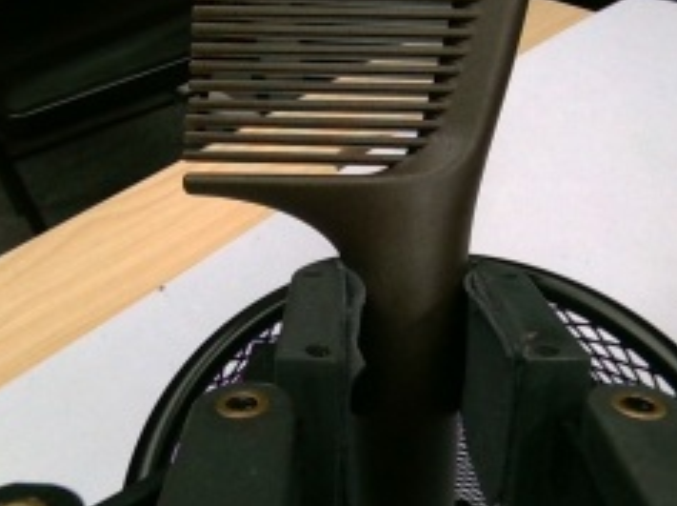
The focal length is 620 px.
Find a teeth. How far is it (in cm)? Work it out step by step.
Location: (327, 47)
Edges: (192, 67), (458, 67)
Size in pixels = 458 - 192 = 266 px
Actual size ≈ 4.3 cm
Distance from the camera = focal length * actual size / size in pixels = 620 * 4.3 / 266 = 10.0 cm
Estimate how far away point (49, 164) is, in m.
1.42
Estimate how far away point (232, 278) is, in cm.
25.3
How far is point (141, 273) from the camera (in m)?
0.29
